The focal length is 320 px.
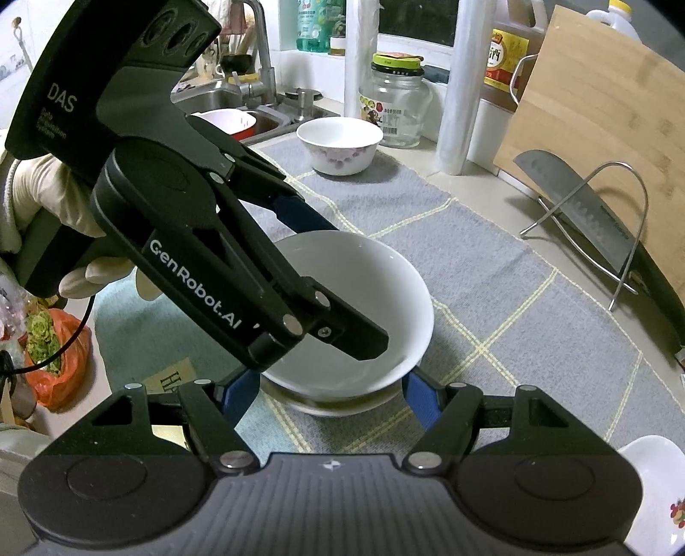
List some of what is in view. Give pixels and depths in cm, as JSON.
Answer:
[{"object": "white bowl", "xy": [385, 290], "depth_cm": 17.1}]

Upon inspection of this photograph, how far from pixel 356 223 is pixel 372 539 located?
313mm

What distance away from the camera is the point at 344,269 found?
17.9 centimetres

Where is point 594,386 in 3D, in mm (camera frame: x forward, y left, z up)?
(203, -235, -84)

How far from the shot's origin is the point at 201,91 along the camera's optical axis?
0.817m

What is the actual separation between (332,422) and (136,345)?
0.574 ft

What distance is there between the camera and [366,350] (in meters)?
0.129

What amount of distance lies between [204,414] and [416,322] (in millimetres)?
108

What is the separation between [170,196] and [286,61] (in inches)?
32.96

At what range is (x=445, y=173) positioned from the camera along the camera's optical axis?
0.413 meters

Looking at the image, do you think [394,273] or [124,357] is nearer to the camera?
[394,273]

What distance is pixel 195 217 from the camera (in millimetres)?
84

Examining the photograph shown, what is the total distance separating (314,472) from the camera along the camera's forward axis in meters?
0.052

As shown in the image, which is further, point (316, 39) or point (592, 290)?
point (316, 39)

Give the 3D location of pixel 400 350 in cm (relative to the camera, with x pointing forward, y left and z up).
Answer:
(14.5, -3.2, -2.7)

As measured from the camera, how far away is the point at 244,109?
2.024ft

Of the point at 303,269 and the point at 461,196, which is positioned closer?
the point at 303,269

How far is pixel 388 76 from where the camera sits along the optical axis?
376 millimetres
